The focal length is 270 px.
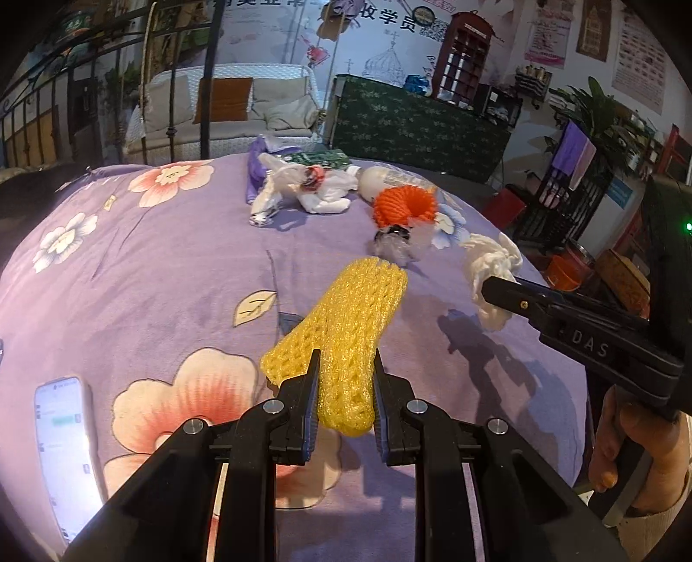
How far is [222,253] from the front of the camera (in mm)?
250

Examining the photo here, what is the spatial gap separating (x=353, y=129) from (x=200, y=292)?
84.95 inches

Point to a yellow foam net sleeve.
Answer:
(346, 329)

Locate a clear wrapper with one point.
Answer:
[396, 242]

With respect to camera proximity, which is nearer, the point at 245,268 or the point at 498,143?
the point at 245,268

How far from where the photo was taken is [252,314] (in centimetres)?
20.6

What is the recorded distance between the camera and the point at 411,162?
7.172 feet

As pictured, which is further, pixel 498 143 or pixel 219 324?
pixel 498 143

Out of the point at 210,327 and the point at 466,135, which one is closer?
the point at 210,327

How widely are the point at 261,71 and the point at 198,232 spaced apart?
1664 millimetres

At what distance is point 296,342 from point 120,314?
0.172m

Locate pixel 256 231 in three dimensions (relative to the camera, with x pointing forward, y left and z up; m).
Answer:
(0.287, 0.104, 0.068)

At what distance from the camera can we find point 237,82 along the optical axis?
1175 mm

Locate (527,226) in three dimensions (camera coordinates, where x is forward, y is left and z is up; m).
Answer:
(1.384, -1.154, 0.410)

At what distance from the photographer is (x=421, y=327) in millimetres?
228

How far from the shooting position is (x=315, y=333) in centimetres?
12.9

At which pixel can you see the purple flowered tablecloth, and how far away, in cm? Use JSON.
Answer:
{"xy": [152, 268], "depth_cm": 21.1}

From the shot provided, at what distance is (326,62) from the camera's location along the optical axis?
5.586ft

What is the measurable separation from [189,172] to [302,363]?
1.275ft

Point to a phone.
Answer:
(65, 450)

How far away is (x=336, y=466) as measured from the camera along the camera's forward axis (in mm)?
129
